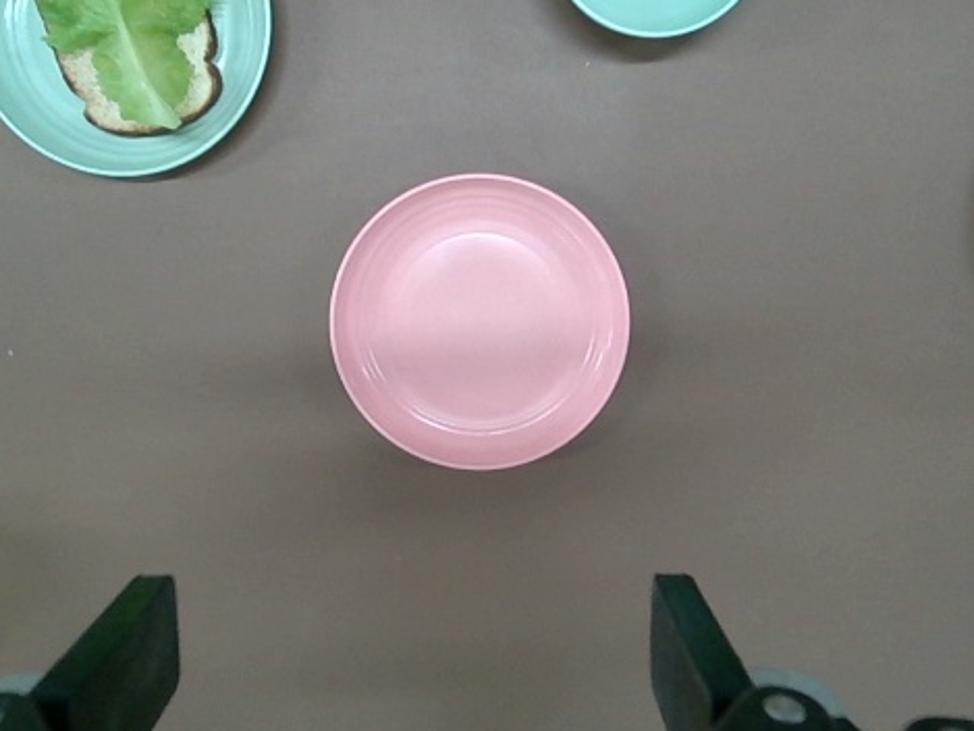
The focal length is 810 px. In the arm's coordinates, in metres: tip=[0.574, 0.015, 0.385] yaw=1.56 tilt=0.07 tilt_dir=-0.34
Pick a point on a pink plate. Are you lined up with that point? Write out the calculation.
Pink plate: pixel (476, 291)
Spot straight below the gripper: (465, 294)
Error right in the picture ≈ 0.008 m
Error up in the picture ≈ 0.002 m
Picture right, in the arm's axes = (cos(yaw), sin(yaw)) = (cos(1.56), sin(1.56)) = (0.011, 1.000)
Picture up, in the arm's axes = (-sin(yaw), cos(yaw)) = (-1.000, 0.011)
Move = error right · picture right + error up · picture up = 0.008 · (0.011, 1.000) + 0.002 · (-1.000, 0.011) = (-0.002, 0.008) m
Goal = tip + move = (0.574, 0.015) + (-0.002, 0.008) = (0.572, 0.023) m
Distance to move = √((-0.002)² + 0.008²) = 0.008 m
Lined up (within 0.02 m)? 0.008 < 0.02, so yes
